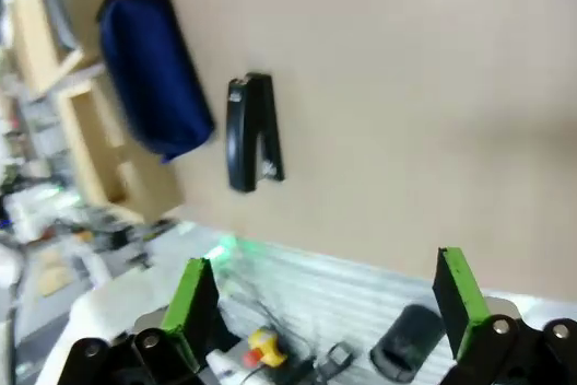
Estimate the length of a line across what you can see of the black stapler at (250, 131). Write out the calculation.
Physical size ~ 5.1 cm
Opposite edges: (226, 135), (276, 128)
Size in pixels = sqrt((276 - 226)**2 + (135 - 128)**2) = 50 px
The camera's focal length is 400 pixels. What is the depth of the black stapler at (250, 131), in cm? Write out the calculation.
Distance from the camera = focal length * physical size / size in pixels = 400 * 5.1 / 50 = 40.8 cm
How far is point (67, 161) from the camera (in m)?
1.968
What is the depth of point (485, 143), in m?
0.261
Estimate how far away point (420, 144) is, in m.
0.300
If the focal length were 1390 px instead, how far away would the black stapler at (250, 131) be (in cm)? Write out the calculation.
Distance from the camera = focal length * physical size / size in pixels = 1390 * 5.1 / 50 = 141.8 cm
